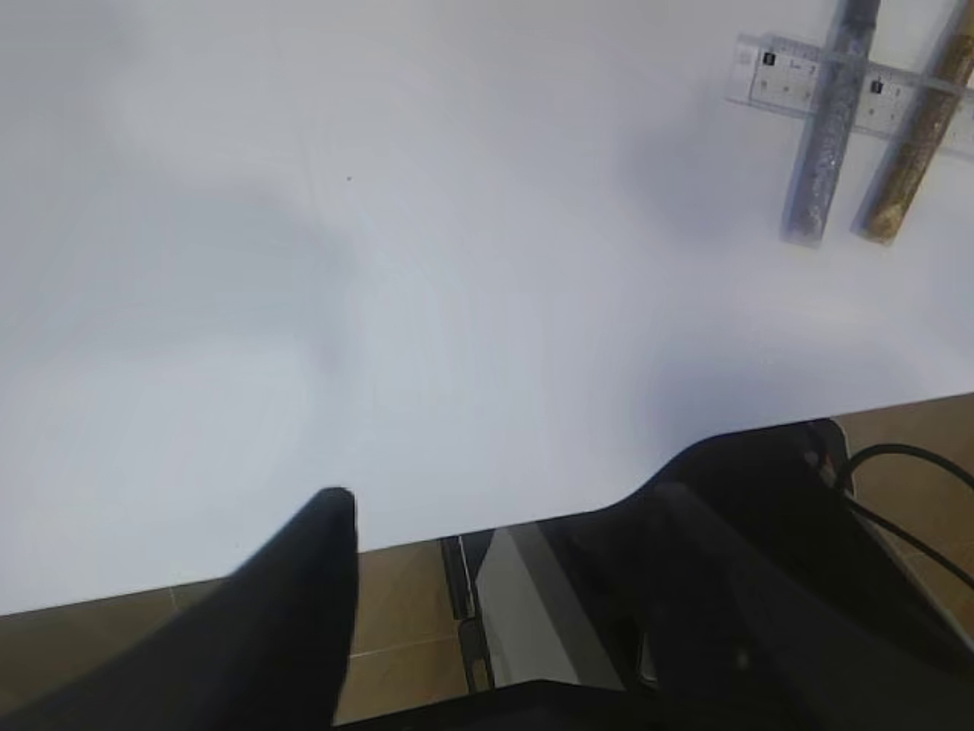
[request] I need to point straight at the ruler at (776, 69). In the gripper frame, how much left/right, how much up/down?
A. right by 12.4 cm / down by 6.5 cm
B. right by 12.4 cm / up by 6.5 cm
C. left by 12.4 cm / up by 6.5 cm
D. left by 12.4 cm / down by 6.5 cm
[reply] B. right by 12.4 cm / up by 6.5 cm
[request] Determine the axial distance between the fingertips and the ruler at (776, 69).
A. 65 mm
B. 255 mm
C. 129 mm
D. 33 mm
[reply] B. 255 mm
